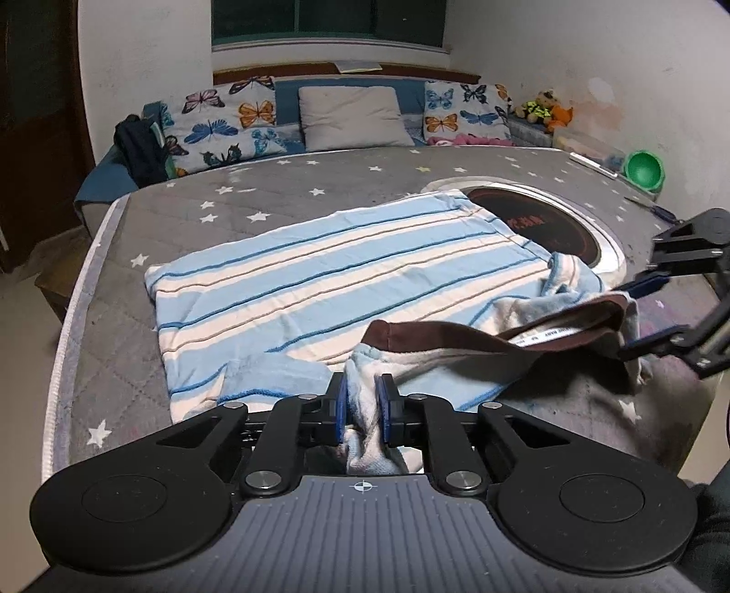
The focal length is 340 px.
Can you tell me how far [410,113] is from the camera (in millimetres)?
1882

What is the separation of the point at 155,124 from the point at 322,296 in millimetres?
1287

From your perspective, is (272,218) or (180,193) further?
(180,193)

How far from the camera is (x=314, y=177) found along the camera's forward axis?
495 millimetres

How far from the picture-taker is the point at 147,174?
39.89 inches

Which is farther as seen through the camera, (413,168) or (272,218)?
(413,168)

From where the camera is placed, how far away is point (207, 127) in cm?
134.1

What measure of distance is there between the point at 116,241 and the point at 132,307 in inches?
6.11

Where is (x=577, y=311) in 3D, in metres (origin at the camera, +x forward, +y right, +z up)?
(0.200, 0.144, -0.007)

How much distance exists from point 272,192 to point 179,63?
164.5 centimetres

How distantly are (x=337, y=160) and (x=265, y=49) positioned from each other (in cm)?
206.8

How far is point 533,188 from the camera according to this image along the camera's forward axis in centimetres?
55.0

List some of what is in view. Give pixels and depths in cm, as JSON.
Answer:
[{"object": "striped garment", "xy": [328, 273], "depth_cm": 29.8}, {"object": "bed", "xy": [113, 319], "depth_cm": 24.7}]

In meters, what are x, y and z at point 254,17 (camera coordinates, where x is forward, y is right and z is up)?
(1.720, -0.792, 2.033)

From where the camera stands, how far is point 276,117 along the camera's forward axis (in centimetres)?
158.4

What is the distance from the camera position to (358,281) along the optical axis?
0.293 metres

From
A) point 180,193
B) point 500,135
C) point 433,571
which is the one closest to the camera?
point 433,571

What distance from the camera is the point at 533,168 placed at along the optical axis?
64.7 cm
